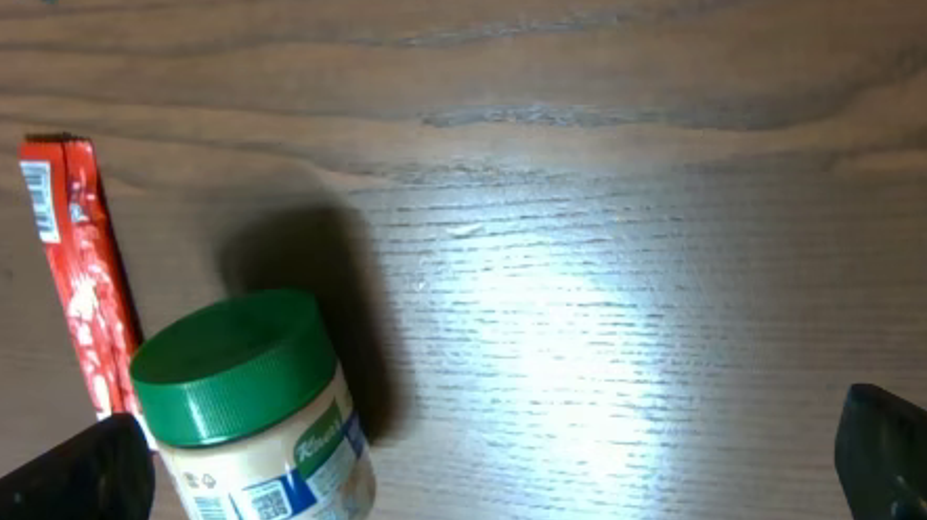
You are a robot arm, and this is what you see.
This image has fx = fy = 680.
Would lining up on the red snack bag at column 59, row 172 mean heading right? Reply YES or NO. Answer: NO
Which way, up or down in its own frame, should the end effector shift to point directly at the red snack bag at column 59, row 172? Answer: down
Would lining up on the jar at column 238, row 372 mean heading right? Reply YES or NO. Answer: NO
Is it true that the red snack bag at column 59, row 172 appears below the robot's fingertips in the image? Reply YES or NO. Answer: NO
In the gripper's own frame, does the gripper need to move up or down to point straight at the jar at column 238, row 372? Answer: down
